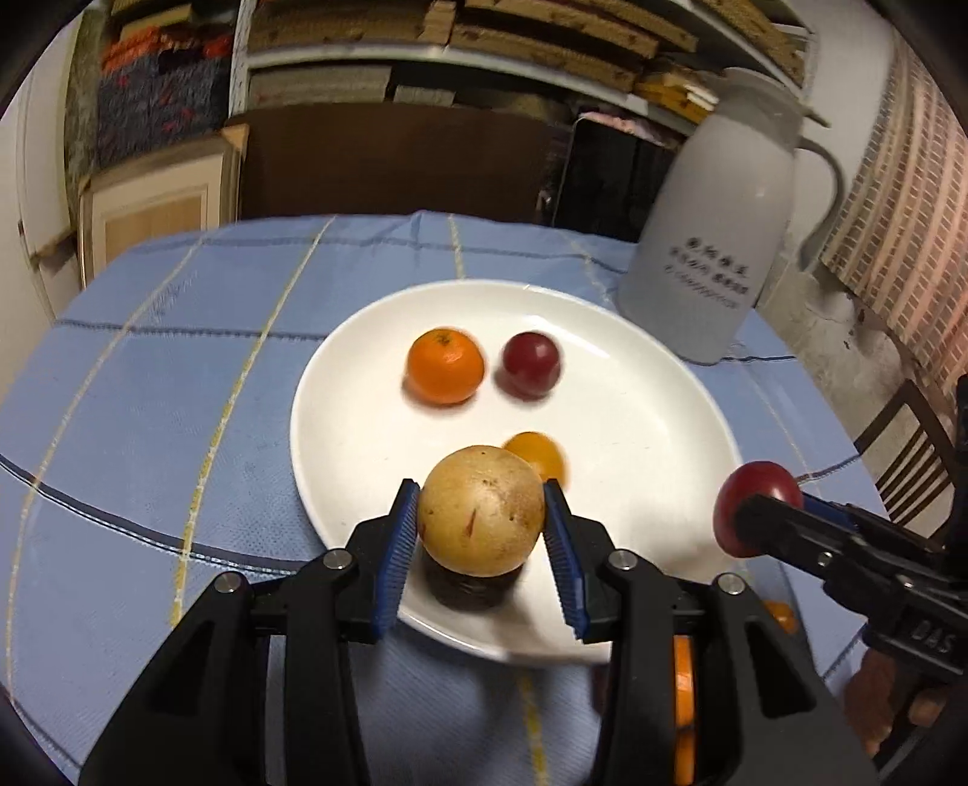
A shout from the camera bounces off each object. Which of the dark fruit at [532, 358] or the red tomato at [768, 479] sends its echo back slower?
Answer: the dark fruit
Which would a tape measure from the camera show a smaller reading for, the red tomato at [768, 479] or the tall white thermos jug?
Answer: the red tomato
If the dark fruit at [532, 358] were nudged slightly to the left from the camera's view, would the dark fruit at [532, 358] and the tall white thermos jug end up further apart or closer together?
Answer: further apart
Would rotating the camera to the right push the red tomato at [768, 479] further from the centre of view?
Answer: no
Which half of the photo could you skip when looking for the red tomato at [768, 479], right or left?
Answer: left
Someone facing the camera is told to glance toward the tall white thermos jug. With 12 o'clock straight ahead, should they glance nearer 3 o'clock or 9 o'clock?
Answer: 9 o'clock
